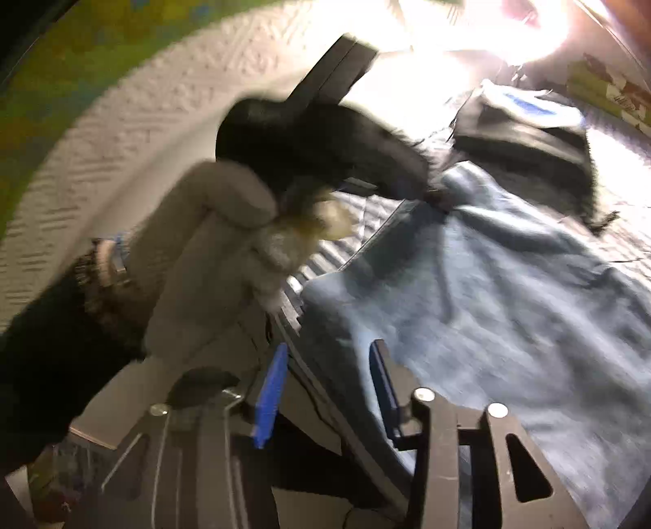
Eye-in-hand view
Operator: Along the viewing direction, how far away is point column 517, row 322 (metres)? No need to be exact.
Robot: 0.13 metres
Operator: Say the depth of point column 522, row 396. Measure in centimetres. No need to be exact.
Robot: 10 centimetres
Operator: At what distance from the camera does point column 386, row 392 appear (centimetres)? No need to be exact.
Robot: 8 centimetres
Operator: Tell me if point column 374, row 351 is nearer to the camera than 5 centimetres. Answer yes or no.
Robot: no
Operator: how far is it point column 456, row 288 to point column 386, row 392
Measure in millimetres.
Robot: 123 millimetres
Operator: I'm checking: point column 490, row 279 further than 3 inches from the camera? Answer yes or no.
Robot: yes
